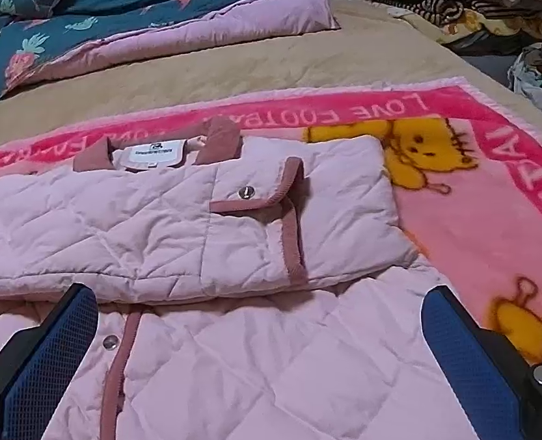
1. Find the depth of the spot at pixel <511, 178>. In m, please. Reply in plain English.
The depth of the spot at pixel <511, 178> is 0.434 m.
2. Could you estimate how far the spot at pixel <183, 2> is from the camera? In m, please. Reply in plain English.
The spot at pixel <183, 2> sits 1.168 m from the camera.
3. What's the spatial distance between the spot at pixel <343, 399> and the spot at pixel <153, 82>? In m, please. Reply in plain English.
The spot at pixel <343, 399> and the spot at pixel <153, 82> are 0.904 m apart.
4. delta depth the spot at pixel <321, 309> vs the spot at pixel <343, 399>? In m, please. Reply in plain English.
Measured from the camera, the spot at pixel <321, 309> sits behind the spot at pixel <343, 399> by 0.069 m.
5. At what distance from the camera does the spot at pixel <109, 44> appear? In m, please. Reply in plain English.
The estimated depth of the spot at pixel <109, 44> from the camera is 1.076 m.
6. Which is closer to where the photo was taken from, the spot at pixel <153, 82> or the spot at pixel <343, 403>? Reply in plain English.
Comparing the spot at pixel <153, 82> and the spot at pixel <343, 403>, the smaller distance from the camera belongs to the spot at pixel <343, 403>.
